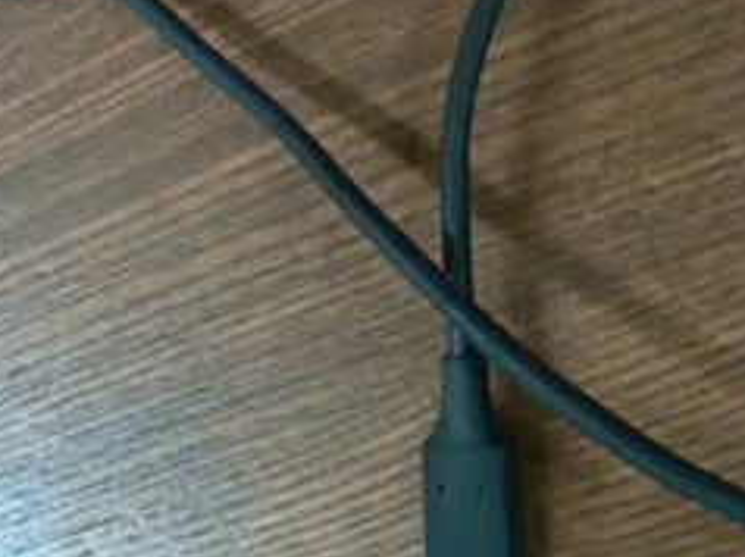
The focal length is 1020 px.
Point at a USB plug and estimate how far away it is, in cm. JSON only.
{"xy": [474, 499], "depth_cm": 14.2}
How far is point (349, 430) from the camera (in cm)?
15.8
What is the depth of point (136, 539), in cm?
16.7
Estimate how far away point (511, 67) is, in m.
0.153
